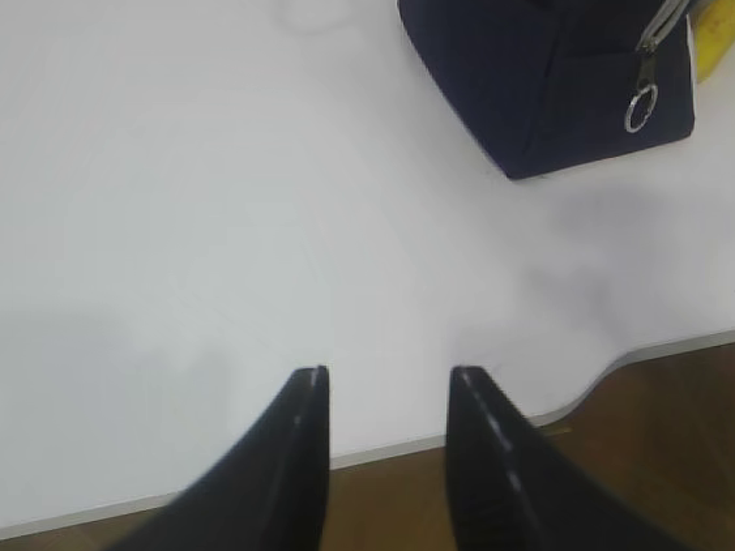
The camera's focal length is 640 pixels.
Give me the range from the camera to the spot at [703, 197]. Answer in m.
0.433 m
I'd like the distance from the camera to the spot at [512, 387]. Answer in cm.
37.0 cm
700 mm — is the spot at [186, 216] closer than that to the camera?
yep
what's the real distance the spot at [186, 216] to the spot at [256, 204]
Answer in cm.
5.1 cm
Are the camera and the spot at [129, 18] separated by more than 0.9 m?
nope
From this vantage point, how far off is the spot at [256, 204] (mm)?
461 mm
